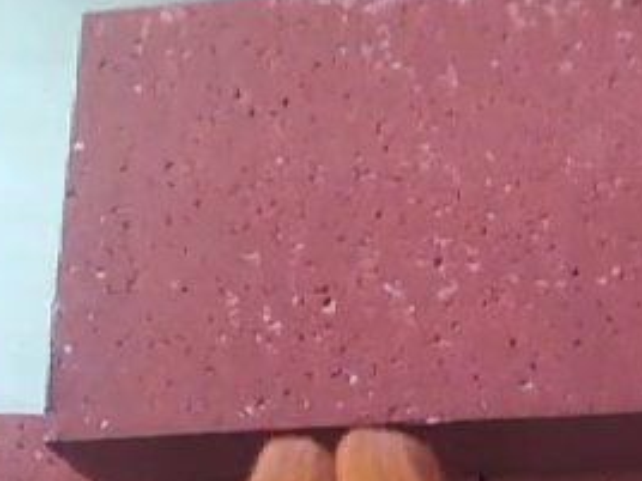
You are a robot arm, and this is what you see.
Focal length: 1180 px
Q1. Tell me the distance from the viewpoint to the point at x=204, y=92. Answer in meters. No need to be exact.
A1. 0.30 meters

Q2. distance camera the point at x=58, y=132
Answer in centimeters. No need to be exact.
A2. 42 centimeters

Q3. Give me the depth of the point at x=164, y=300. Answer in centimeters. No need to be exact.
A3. 28 centimeters

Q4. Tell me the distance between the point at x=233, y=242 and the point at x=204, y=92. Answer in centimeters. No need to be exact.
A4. 4 centimeters

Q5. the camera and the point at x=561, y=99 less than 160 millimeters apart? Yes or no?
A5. no

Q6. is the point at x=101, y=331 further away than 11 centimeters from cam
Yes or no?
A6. yes

